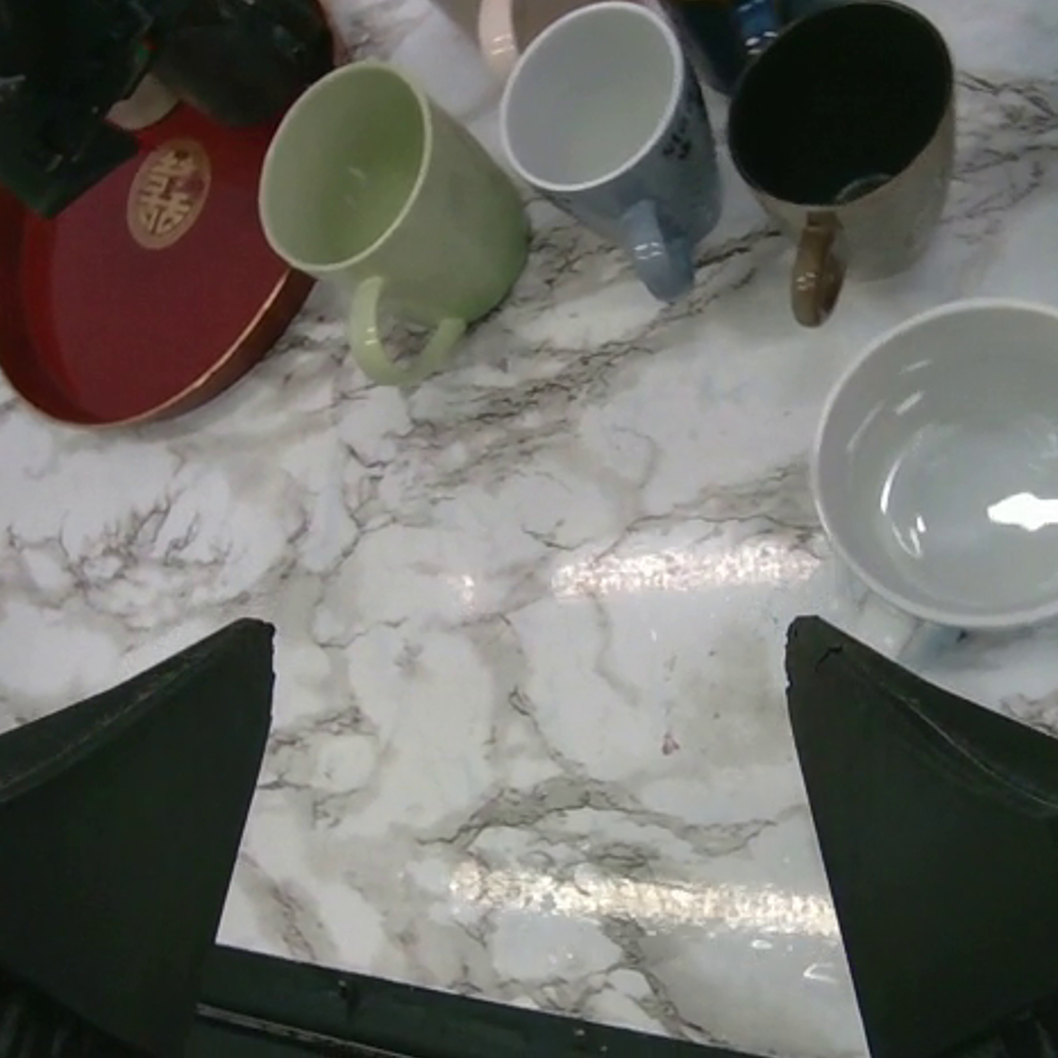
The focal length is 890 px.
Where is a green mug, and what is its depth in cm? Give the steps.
Location: (382, 198)
Edge pixels: (292, 106), (474, 318)
Apparent size = sqrt((474 - 292)^2 + (318 - 106)^2) = 279 px
Physical size: about 11.4 cm
Distance from the camera = focal length * physical size / apparent size = 890 * 11.4 / 279 = 36.4 cm
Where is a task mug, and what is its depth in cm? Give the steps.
Location: (605, 114)
Edge pixels: (531, 44), (719, 212)
Apparent size = sqrt((719 - 531)^2 + (212 - 44)^2) = 252 px
Physical size: about 9.5 cm
Distance from the camera = focal length * physical size / apparent size = 890 * 9.5 / 252 = 33.6 cm
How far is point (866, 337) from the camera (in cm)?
33.7
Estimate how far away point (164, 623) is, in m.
0.486
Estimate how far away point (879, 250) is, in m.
0.296
